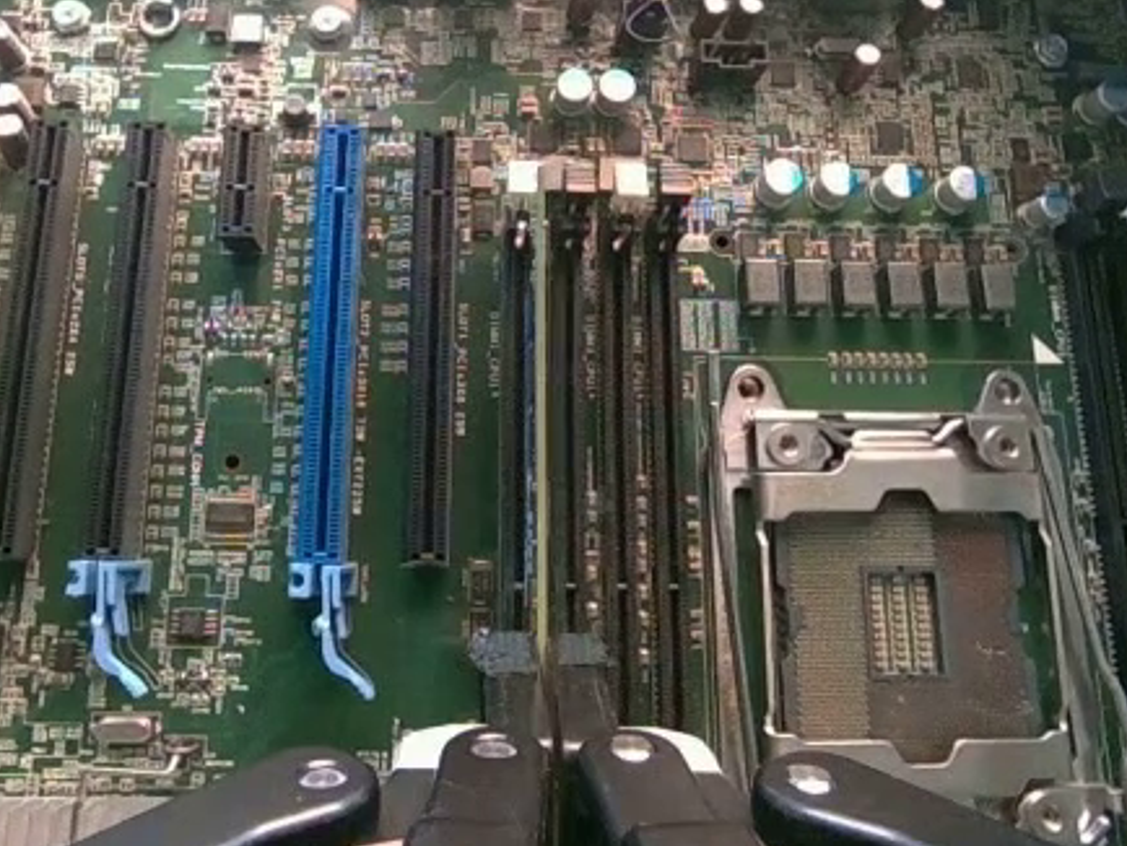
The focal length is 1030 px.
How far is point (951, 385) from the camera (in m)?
0.221
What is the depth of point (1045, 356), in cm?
22.4
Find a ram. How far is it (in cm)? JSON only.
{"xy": [541, 413], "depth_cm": 21.1}
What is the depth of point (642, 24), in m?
0.226
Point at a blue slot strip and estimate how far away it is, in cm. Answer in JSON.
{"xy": [333, 364], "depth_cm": 20.9}
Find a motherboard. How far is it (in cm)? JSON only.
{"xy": [188, 81], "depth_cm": 23.2}
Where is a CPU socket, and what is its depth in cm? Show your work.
Position in the image: (897, 600)
Opposite edges: (725, 603), (1093, 610)
Size in pixels = √((1093 - 725)² + (610 - 603)²) = 368 px
Physical size ≈ 7.6 cm
Distance = focal length · physical size / size in pixels = 1030 · 7.6 / 368 = 21.3 cm
